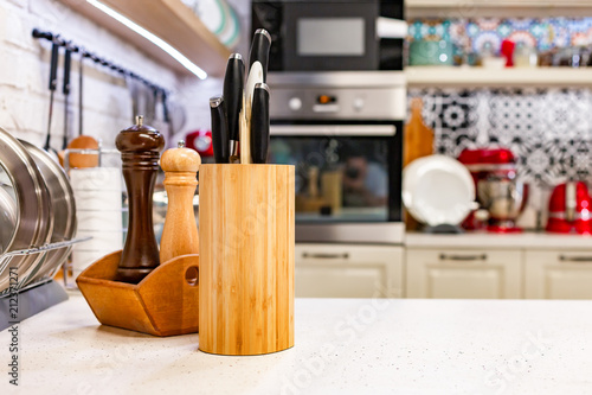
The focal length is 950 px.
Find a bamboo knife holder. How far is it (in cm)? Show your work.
Location: (246, 257)
Edge pixels: (244, 352), (246, 165)
Size in the image = sqrt((246 - 244)**2 + (352 - 165)**2) = 187 px
Physical size ~ 24.4 cm
Depth = focal length * physical size / size in the image = 950 * 24.4 / 187 = 124.0 cm
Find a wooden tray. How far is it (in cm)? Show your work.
Location: (145, 297)
Edge pixels: (78, 287), (198, 301)
Size in the image = sqrt((198 - 78)**2 + (301 - 287)**2) = 121 px
Physical size ~ 17.0 cm
Depth = focal length * physical size / size in the image = 950 * 17.0 / 121 = 133.5 cm
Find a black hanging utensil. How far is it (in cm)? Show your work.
Location: (52, 89)
Edge pixels: (47, 150), (56, 39)
Size in the image = sqrt((56 - 47)**2 + (150 - 39)**2) = 111 px
Physical size ~ 23.6 cm
Depth = focal length * physical size / size in the image = 950 * 23.6 / 111 = 202.0 cm
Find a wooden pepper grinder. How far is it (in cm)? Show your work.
Location: (140, 199)
Edge pixels: (137, 282), (140, 115)
Size in the image = sqrt((140 - 137)**2 + (282 - 115)**2) = 167 px
Physical size ~ 24.0 cm
Depth = focal length * physical size / size in the image = 950 * 24.0 / 167 = 136.5 cm
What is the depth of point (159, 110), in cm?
298.4
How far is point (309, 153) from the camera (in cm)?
304.2
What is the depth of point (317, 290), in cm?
296.2
